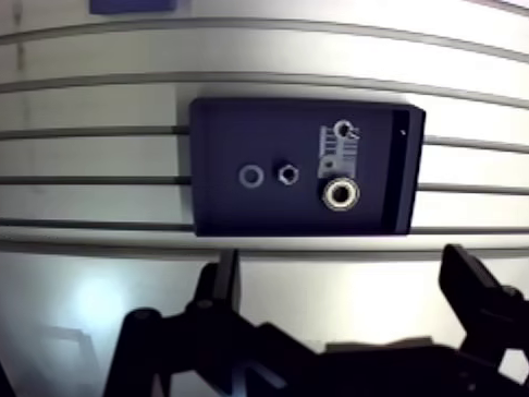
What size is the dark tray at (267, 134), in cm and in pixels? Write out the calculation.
Physical span ≈ 20.7 cm
Edges: (192, 167), (417, 167)
Apparent span = 417 − 192 = 225 px
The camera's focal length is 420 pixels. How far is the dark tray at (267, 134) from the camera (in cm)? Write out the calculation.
Distance = focal length × physical span / apparent span = 420 × 20.7 / 225 = 38.6 cm
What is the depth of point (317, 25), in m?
0.350
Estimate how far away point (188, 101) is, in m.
0.369
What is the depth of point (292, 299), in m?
0.449
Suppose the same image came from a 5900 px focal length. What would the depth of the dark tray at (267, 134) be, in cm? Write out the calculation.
Distance = focal length × physical span / apparent span = 5900 × 20.7 / 225 = 542.8 cm
